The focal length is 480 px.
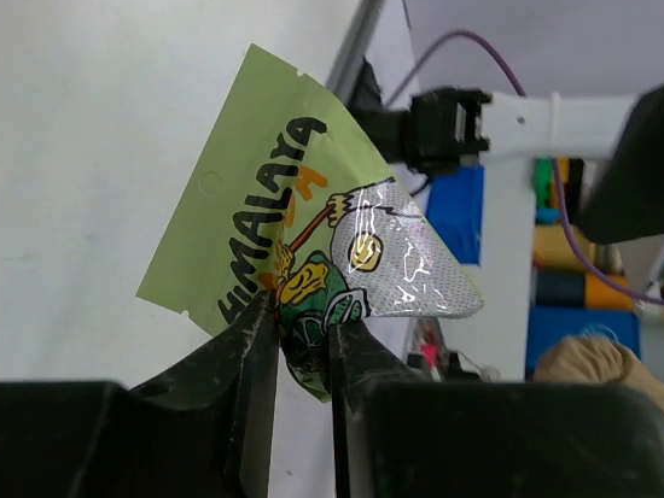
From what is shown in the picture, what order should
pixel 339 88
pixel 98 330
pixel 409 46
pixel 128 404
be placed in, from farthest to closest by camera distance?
pixel 409 46, pixel 339 88, pixel 98 330, pixel 128 404

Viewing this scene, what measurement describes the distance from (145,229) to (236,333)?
0.190m

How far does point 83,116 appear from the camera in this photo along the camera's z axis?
9.10 inches

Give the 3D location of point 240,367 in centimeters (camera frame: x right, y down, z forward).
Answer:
(-1.7, 2.2, 8.7)

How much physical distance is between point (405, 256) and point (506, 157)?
0.393 m

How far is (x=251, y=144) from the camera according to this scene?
13.2 cm

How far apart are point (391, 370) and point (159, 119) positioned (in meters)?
0.244

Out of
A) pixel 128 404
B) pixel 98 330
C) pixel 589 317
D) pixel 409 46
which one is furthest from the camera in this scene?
pixel 589 317

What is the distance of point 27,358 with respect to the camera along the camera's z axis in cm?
21.0

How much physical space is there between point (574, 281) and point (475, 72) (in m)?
2.189

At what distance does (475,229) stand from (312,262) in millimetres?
881

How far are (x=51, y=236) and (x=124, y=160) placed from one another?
6.0 centimetres

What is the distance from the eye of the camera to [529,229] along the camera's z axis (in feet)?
8.921

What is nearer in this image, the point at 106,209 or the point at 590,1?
the point at 106,209

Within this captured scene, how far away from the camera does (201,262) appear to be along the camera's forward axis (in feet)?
0.464

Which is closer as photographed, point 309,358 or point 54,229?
point 309,358

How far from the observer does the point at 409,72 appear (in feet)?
2.526

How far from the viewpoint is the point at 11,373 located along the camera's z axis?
0.668 feet

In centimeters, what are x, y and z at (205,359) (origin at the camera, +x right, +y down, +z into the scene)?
(-2.4, 2.1, 9.0)

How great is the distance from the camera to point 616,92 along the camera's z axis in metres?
0.747

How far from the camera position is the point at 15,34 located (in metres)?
0.198

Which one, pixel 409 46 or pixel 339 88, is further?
pixel 409 46

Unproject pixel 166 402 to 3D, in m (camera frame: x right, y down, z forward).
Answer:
(-0.023, 0.021, 0.064)
